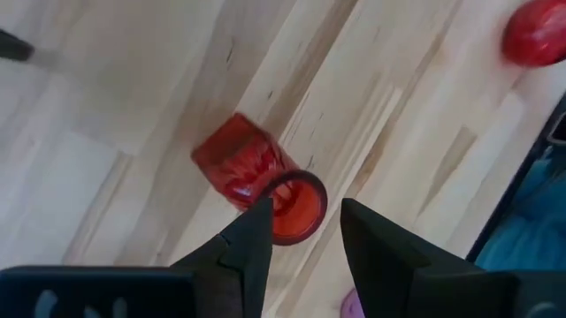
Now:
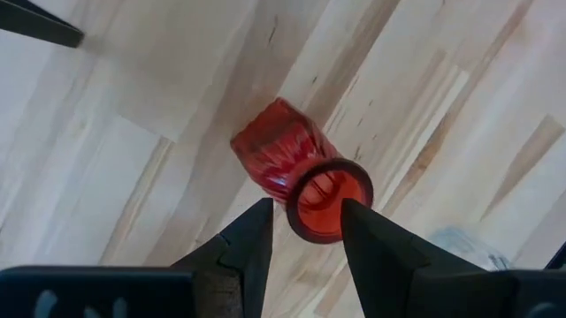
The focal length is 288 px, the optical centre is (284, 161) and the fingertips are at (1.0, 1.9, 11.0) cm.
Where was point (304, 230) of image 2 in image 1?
[270, 234]
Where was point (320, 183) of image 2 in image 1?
[280, 192]
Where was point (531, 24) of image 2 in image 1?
[448, 48]
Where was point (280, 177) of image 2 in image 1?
[244, 188]
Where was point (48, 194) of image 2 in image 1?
out of view
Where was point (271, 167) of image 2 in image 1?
[234, 178]
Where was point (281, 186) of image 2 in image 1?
[244, 195]
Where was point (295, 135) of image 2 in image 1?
[256, 148]
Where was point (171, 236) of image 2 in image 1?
[131, 250]
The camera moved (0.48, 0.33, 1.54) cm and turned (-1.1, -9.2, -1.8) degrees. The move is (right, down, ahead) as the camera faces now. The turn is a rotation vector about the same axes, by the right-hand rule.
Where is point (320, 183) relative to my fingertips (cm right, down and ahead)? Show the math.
Same point in image 1: (280, 192)
Lens distortion: small
Without the rotation = (280, 192) rotated by (1.1, 9.2, 1.8) degrees = (326, 187)
Parallax in x = 326 - 320 = 6 px, too small to triangulate
Depth by eye ≈ 12.6 cm
Right of the camera = (x - centre x) · depth / focal length = (320 - 284) · 12.6 / 288 = 1.6 cm
Down from the camera = (y - centre y) · depth / focal length = (183 - 161) · 12.6 / 288 = 1.0 cm
Offset = (right, down, depth) - fingertips = (1.6, 1.0, 12.6) - (1.0, 1.9, 11.0) = (0.6, -0.9, 1.6) cm
If I closed now, would that point be between the fingertips? no
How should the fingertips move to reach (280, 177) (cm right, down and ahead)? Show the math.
Same point in image 1: (244, 188)
Lens distortion: small
Without the rotation = (244, 188) rotated by (1.1, 9.2, 1.8) degrees = (290, 182)
Parallax in x = 290 - 280 = 10 px
Pixels from centre = 290 - 284 = 6 px
Depth = (focal length · move right - pixels from centre · move ahead) / parallax = (288 · 0.48 - 6 · 1.54) / 10 = (138.24 - 9.24) / 10 = 129 / 10 = 12.9 cm
Right of the camera = (x - centre x) · depth / focal length = (280 - 284) · 12.9 / 288 = -0.2 cm
Down from the camera = (y - centre y) · depth / focal length = (177 - 161) · 12.9 / 288 = 0.7 cm
Offset = (right, down, depth) - fingertips = (-0.2, 0.7, 12.9) - (1.0, 1.9, 11.0) = (-1.2, -1.2, 1.9) cm
If I closed now, would that point be between the fingertips? no
